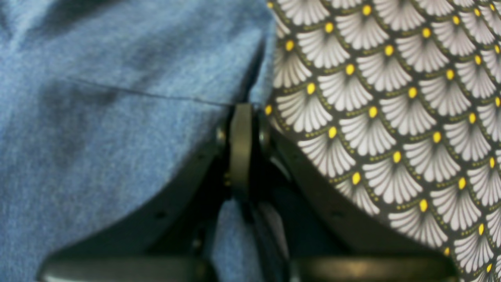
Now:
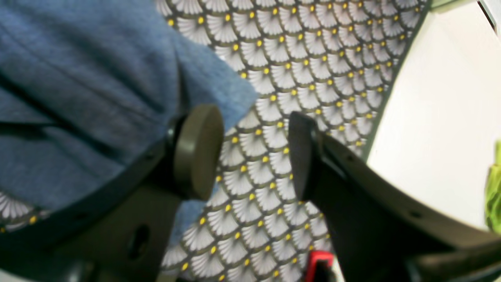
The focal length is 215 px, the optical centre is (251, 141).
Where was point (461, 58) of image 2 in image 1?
out of view
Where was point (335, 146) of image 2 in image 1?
on the gripper
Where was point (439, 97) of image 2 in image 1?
out of view
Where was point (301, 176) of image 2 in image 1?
on the gripper
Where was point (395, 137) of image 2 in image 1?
out of view
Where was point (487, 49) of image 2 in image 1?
out of view
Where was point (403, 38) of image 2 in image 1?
out of view
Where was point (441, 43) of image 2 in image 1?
out of view
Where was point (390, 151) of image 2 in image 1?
out of view
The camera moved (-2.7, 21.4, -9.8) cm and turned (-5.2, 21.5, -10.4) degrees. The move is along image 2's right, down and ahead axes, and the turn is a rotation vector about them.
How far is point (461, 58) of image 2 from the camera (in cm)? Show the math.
Same point in image 1: out of view, so can't triangulate
Estimated depth ≈ 37.4 cm
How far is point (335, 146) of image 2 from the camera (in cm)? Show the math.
Same point in image 1: it moves with the camera, so can't triangulate
Estimated depth ≈ 8.6 cm
